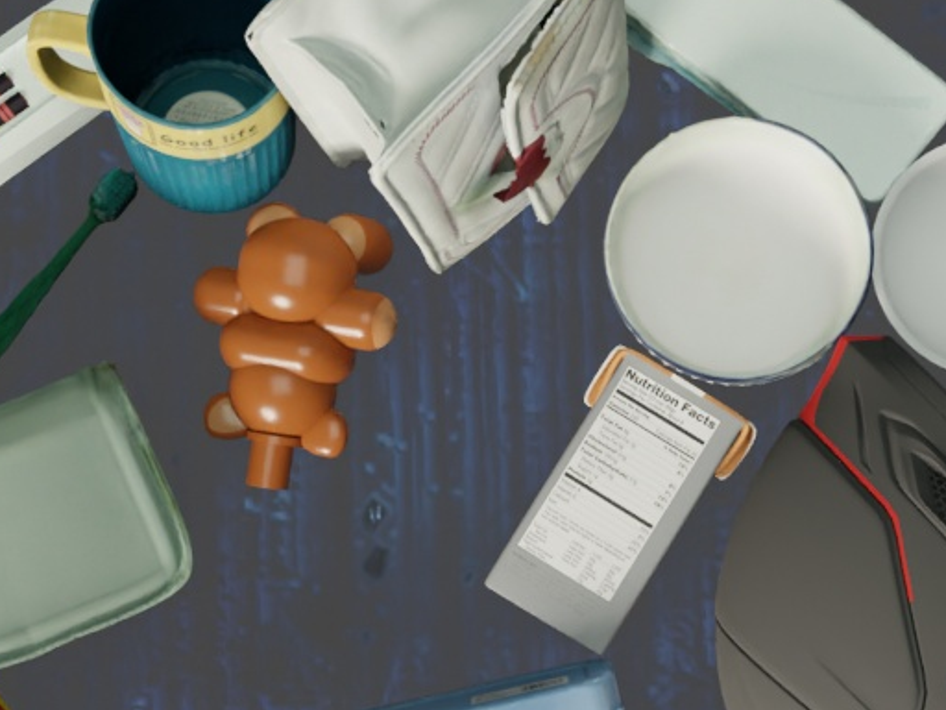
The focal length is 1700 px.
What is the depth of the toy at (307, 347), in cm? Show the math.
Edges: (280, 203), (280, 491)
Actual size ≈ 13.1 cm
Size in the image = 491 - 203 = 288 px
Depth = focal length * actual size / size in the image = 1700 * 13.1 / 288 = 77.3 cm
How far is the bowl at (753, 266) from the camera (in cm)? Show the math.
Edges: (603, 249), (871, 249)
Actual size ≈ 12.1 cm
Size in the image = 871 - 603 = 268 px
Depth = focal length * actual size / size in the image = 1700 * 12.1 / 268 = 76.8 cm
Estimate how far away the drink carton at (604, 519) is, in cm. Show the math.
Edges: (690, 382), (546, 624)
Actual size ≈ 12.8 cm
Size in the image = sqrt((690 - 546)^2 + (624 - 382)^2) = 282 px
Depth = focal length * actual size / size in the image = 1700 * 12.8 / 282 = 77.2 cm
